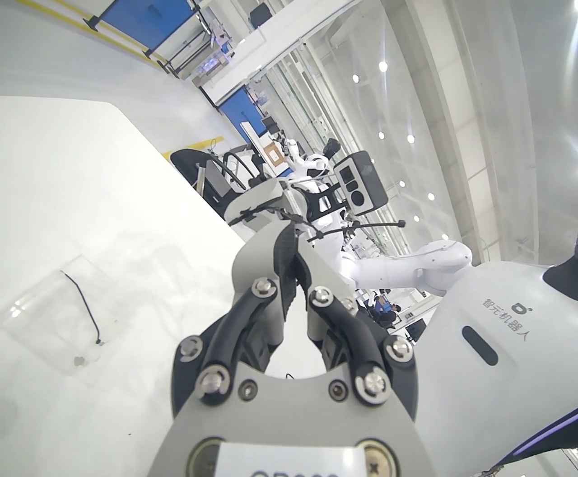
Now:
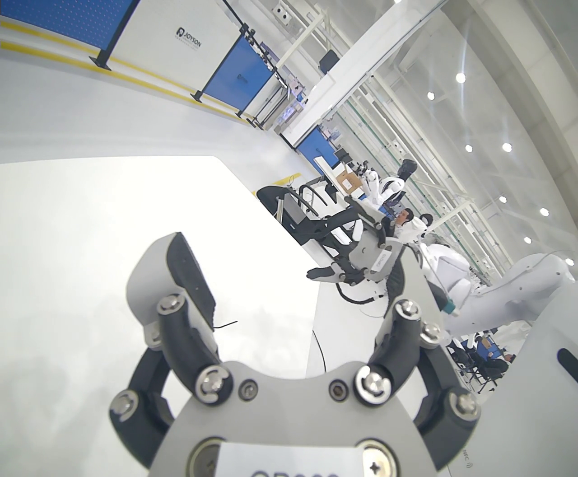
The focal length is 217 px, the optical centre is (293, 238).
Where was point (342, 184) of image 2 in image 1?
[269, 155]
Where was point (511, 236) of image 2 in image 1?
[405, 214]
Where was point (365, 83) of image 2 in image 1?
[296, 50]
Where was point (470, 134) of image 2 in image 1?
[384, 122]
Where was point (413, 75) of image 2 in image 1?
[343, 53]
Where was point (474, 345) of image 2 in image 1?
[373, 303]
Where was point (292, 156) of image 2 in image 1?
[214, 115]
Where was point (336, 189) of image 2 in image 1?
[263, 161]
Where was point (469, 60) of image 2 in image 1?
[392, 51]
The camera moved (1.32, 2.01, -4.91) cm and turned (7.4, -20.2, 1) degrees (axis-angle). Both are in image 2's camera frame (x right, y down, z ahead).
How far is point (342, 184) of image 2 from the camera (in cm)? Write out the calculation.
In image 1: (269, 155)
Lens distortion: small
Corrected for the turn = (269, 155) rotated by (-7.4, 20.2, -1) degrees = (345, 184)
Shift in x = 345 − 342 = 3 px, too small to triangulate
Depth by eye ≈ 265.6 cm
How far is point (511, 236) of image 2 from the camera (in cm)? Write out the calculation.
In image 1: (405, 214)
Lens distortion: too large to triangulate
Depth by eye ≈ 544.9 cm
